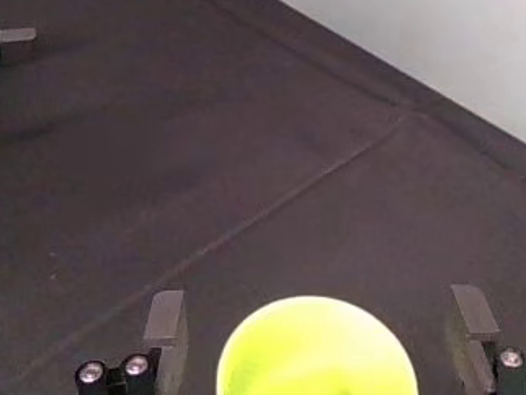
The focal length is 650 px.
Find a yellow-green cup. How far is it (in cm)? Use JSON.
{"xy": [311, 368], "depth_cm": 25.0}
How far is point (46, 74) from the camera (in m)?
0.481
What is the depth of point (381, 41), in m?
0.889
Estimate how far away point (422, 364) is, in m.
0.312
